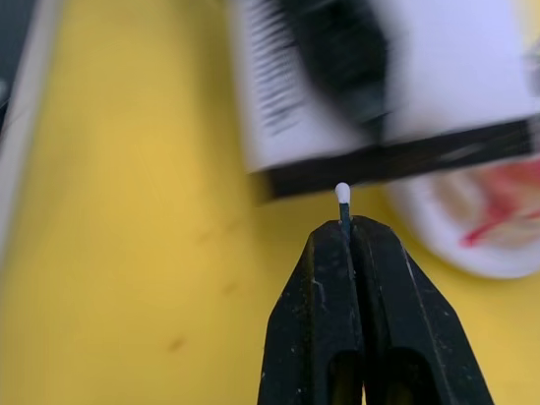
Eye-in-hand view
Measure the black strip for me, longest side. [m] 0.082
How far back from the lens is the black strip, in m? 0.108
